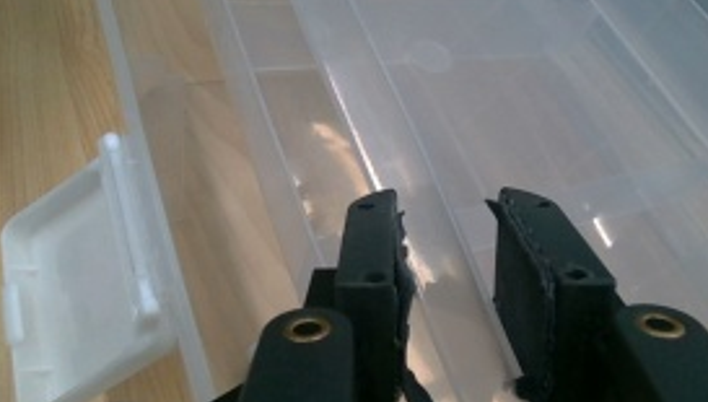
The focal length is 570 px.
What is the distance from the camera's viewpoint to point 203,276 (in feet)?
0.861

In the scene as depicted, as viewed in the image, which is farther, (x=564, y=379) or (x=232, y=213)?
(x=232, y=213)

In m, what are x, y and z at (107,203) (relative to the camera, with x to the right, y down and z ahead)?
(-0.070, 0.001, 0.167)

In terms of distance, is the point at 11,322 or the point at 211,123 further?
the point at 211,123

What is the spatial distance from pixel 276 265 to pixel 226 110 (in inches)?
4.07

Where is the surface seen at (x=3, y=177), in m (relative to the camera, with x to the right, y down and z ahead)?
(-0.158, -0.011, 0.269)

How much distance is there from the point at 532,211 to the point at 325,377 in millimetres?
48

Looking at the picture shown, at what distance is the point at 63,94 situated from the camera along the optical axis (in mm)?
305

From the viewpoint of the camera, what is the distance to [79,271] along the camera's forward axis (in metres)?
0.180

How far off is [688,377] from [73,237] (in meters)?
0.178

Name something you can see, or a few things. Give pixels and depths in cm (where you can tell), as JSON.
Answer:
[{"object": "long clear tray", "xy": [525, 92]}, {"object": "latch", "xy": [81, 286], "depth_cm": 17.6}]

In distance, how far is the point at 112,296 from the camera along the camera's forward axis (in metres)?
0.166

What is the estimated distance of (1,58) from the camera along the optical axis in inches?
12.19

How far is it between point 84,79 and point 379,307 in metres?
0.292

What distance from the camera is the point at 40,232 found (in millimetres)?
192

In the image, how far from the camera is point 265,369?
64mm

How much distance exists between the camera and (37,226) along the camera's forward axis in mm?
193
